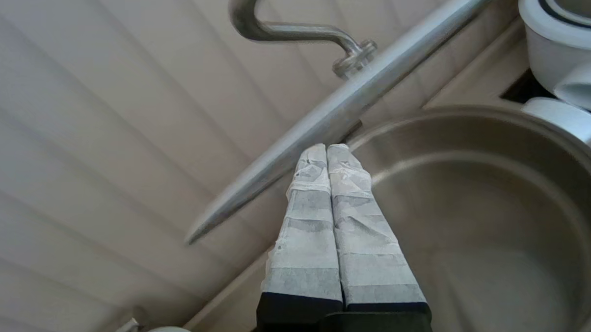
The point at 26,170 is at a depth of 13.4 in.
The distance between the lens and the point at 245,76 is 15.6 in.
The distance from the camera to the point at 30,276 is 15.4 in.
